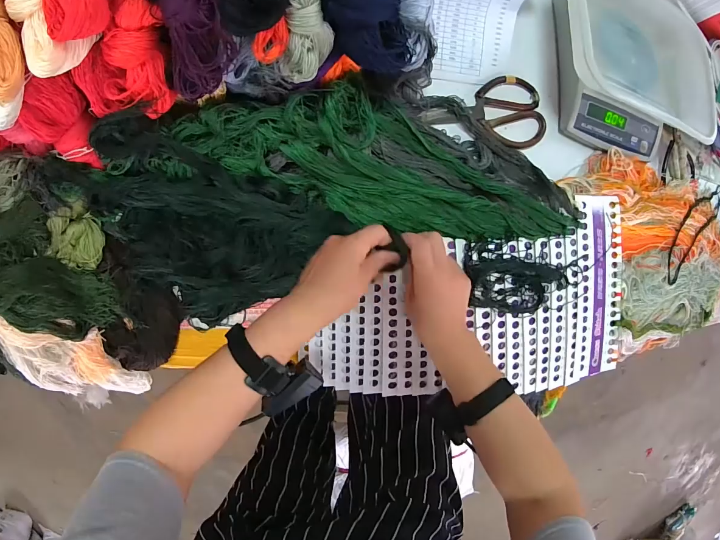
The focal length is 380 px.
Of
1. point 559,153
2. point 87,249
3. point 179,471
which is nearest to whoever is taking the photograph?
point 179,471

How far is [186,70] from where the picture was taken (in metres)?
0.27

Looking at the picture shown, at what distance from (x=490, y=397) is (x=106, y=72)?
1.688ft

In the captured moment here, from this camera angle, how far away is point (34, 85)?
231mm

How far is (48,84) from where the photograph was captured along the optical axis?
24.0 centimetres

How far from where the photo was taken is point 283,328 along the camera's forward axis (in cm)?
33.9

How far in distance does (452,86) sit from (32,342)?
0.65m

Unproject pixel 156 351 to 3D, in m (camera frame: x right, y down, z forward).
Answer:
(-0.280, 0.115, 0.457)

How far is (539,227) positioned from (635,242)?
7.34 inches

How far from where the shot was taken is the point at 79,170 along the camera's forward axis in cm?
35.5

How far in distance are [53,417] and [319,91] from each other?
5.838 feet

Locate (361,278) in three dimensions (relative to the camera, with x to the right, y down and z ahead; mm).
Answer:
(2, 9, 387)

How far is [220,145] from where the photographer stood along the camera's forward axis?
377mm

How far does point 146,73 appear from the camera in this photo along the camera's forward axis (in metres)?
0.27

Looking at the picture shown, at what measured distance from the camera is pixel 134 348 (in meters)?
0.45

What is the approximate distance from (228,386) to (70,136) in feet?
1.05

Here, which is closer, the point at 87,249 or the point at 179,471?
the point at 179,471

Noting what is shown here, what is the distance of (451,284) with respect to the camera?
0.40 meters

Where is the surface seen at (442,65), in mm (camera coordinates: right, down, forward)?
(113, -261, 423)

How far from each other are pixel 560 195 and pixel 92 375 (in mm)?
691

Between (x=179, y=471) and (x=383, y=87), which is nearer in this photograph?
(x=179, y=471)

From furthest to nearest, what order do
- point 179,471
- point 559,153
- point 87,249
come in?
point 559,153 > point 87,249 > point 179,471

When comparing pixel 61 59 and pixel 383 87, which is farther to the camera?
pixel 383 87
